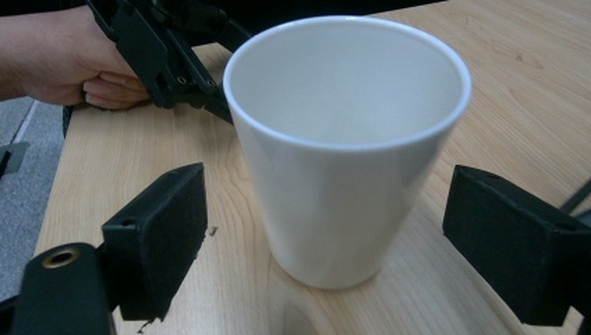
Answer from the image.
[request] So which is further, pixel 130,155 or pixel 232,317?
[reply] Pixel 130,155
[request] Pixel 325,179 or pixel 31,147: which one is farther away from the camera?
[reply] Pixel 31,147
[request] pixel 252,122 further than 200 mm from cam
(yes/no)
[reply] No
[request] I'd like the distance from the camera to pixel 331,196. (in mm)
[reply] 92 mm
[request] Compute the depth of pixel 424,228 in camera coordinates. (in mm)
[reply] 170 mm
[request] What's the distance between pixel 31,147 and pixel 325,179? (in mm)
[reply] 1479 mm
